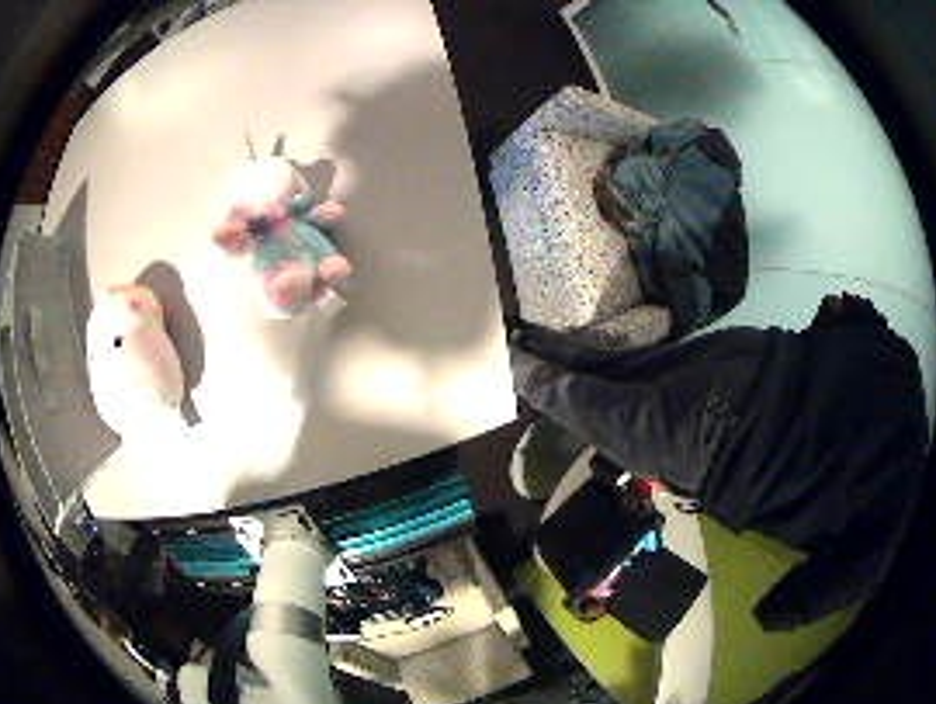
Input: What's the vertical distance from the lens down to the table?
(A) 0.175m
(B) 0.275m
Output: (B) 0.275m
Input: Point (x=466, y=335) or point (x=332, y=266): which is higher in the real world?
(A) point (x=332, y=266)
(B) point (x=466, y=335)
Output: (A) point (x=332, y=266)
